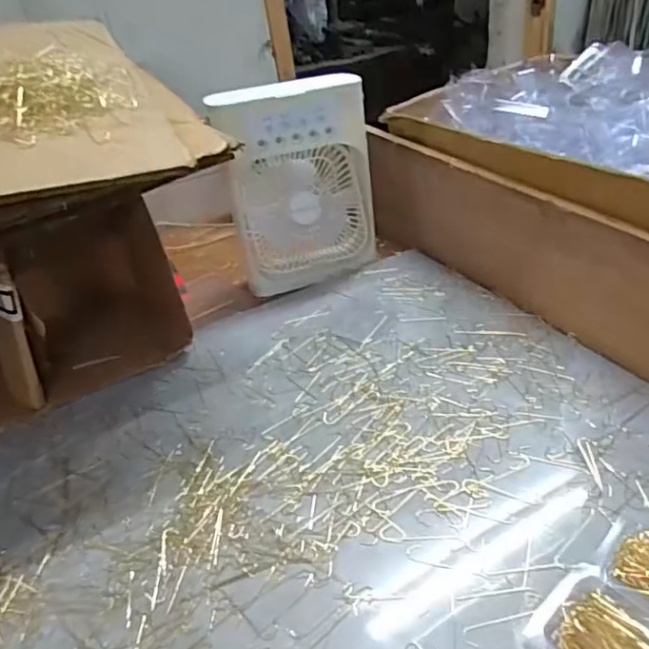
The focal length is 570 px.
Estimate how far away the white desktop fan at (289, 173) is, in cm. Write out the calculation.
Edge pixels: (277, 82), (326, 280)
Physical span ≈ 26.8 cm
Span in the image = √((326 - 277)² + (280 - 82)²) = 204 px
Depth = focal length × physical span / span in the image = 570 × 26.8 / 204 = 74.9 cm
